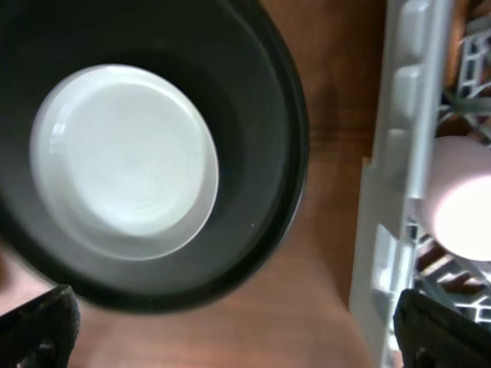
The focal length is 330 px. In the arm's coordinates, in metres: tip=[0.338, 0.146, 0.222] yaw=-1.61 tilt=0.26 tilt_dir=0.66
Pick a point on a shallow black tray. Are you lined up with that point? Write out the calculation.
Shallow black tray: pixel (207, 42)
Spot straight below the gripper: (277, 166)
Gap right in the image ≈ -0.065 m
Gap up in the image ≈ 0.112 m
Image right, in the arm's axes = (cos(yaw), sin(yaw)) = (cos(-1.61), sin(-1.61)) = (-0.039, -0.999)
Image up, in the arm's axes = (-sin(yaw), cos(yaw)) = (0.999, -0.039)
Move = gap right × image right + gap up × image up = -0.065 × (-0.039, -0.999) + 0.112 × (0.999, -0.039) = (0.114, 0.061) m
Goal = tip + move = (0.338, 0.146) + (0.114, 0.061) = (0.452, 0.207) m
Distance to move = √(0.114² + 0.061²) = 0.129 m
Lined up (within 0.02 m)? 0.129 ≥ 0.02, so no
